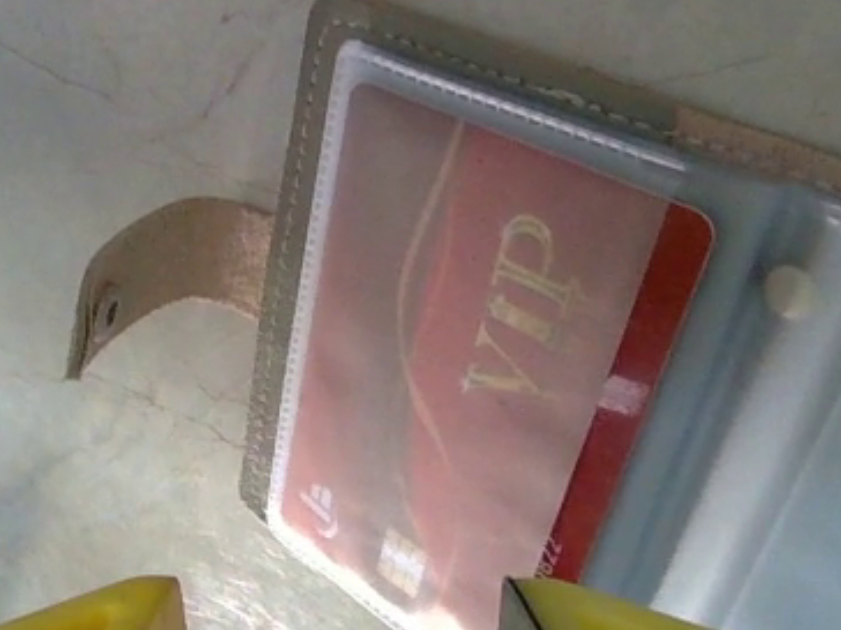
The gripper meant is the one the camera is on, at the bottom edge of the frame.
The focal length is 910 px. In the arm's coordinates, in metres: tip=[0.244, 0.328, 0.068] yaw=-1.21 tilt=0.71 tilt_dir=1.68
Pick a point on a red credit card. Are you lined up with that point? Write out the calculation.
Red credit card: at (507, 289)
Spot straight below the gripper: (551, 457)
Error right in the picture: about -0.007 m
Error up in the picture: about 0.023 m
Picture right, in the arm's axes = (cos(yaw), sin(yaw)) = (cos(-1.21), sin(-1.21)) = (0.353, -0.936)
Picture up, in the arm's axes = (-sin(yaw), cos(yaw)) = (0.936, 0.353)
Move = error right * picture right + error up * picture up = -0.007 * (0.353, -0.936) + 0.023 * (0.936, 0.353) = (0.019, 0.015) m
Target = tip + move = (0.244, 0.328) + (0.019, 0.015) = (0.263, 0.343) m
Length of the move = sqrt(0.019^2 + 0.015^2) = 0.024 m
Lined up (within 0.02 m)? 0.024 >= 0.02, so no
